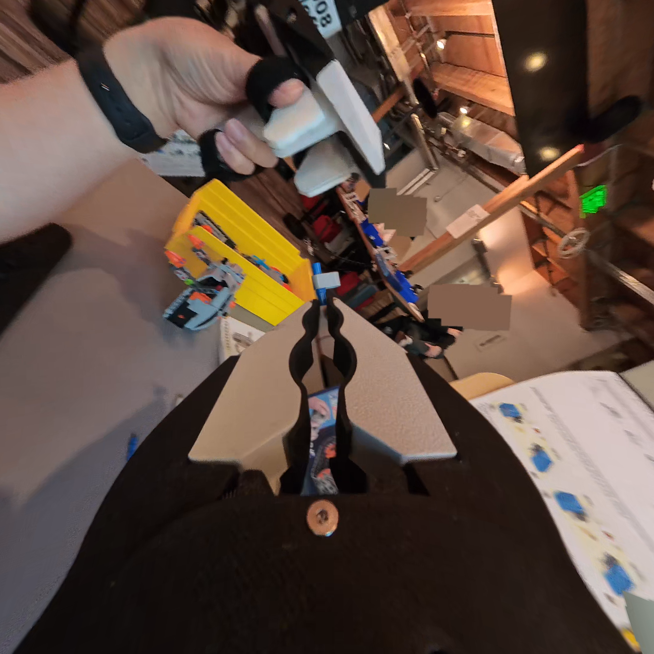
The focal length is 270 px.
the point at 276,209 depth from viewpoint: 134 in.
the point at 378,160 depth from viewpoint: 6 in.
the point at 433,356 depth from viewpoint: 109 in.
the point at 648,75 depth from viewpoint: 97 in.
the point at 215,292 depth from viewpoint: 15 in.
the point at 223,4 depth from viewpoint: 110 in.
